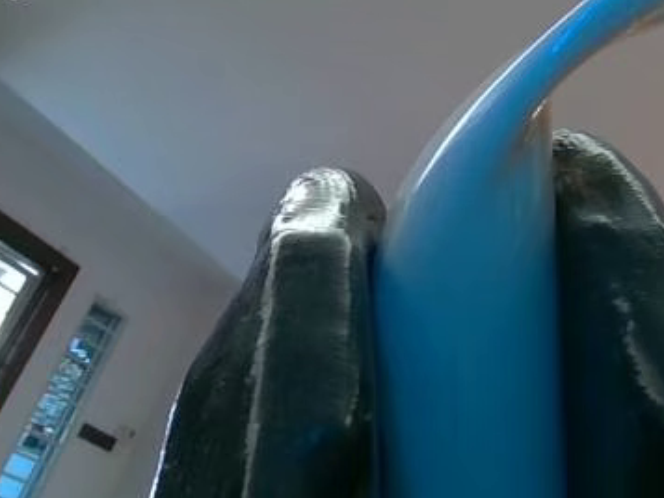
(1) Depth of the point at (345, 249) from the viewer?
Solution: The point at (345, 249) sits about 8 cm away.
(2) How far away does the point at (551, 292) sit from the point where this was shot?
Solution: Estimated at 7 cm.
(3) How far back from the lens is the point at (514, 162)?
Solution: The depth is 8 cm.
(4) Please compute the straight-line distance between the point at (462, 422) and the point at (568, 435).
Solution: approx 1 cm
(5) Give me the range from the camera to the point at (462, 422).
Solution: 7 cm, roughly.
(6) Depth of the point at (607, 298) from the viewer?
Solution: About 7 cm.
